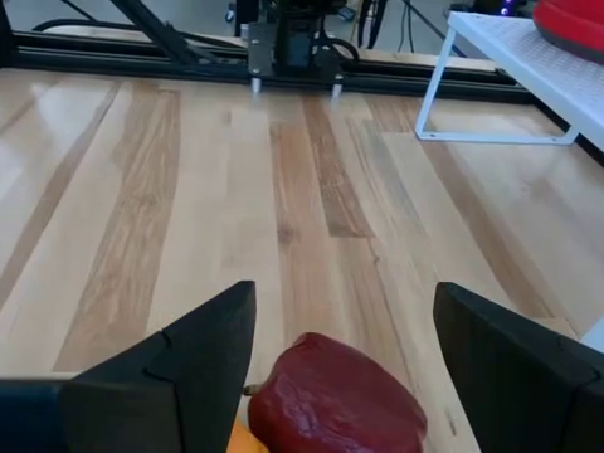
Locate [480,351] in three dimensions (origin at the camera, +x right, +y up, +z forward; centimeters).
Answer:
(3.6, -2.5, 8.2)

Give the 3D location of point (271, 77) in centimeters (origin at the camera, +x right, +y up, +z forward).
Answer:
(-3.9, 18.9, 52.0)

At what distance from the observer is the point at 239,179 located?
15.20 inches

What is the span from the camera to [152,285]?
28.5 centimetres

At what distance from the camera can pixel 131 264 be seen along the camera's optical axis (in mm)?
295

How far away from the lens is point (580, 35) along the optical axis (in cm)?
32.0

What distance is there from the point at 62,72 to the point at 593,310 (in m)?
0.61

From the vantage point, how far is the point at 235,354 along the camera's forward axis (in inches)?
3.40

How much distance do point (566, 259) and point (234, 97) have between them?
1.315 feet

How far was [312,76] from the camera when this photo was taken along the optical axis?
533 mm

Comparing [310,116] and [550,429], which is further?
[310,116]

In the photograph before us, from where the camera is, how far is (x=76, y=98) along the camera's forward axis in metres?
0.46

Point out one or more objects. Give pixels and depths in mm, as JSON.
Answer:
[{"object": "dark red fruit", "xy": [335, 390], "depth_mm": 185}]

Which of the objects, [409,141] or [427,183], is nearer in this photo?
[427,183]

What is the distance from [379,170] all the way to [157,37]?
31.4cm

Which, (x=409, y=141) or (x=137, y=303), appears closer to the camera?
(x=137, y=303)

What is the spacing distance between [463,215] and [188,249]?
25.0cm

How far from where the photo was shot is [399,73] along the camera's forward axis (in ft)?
1.99
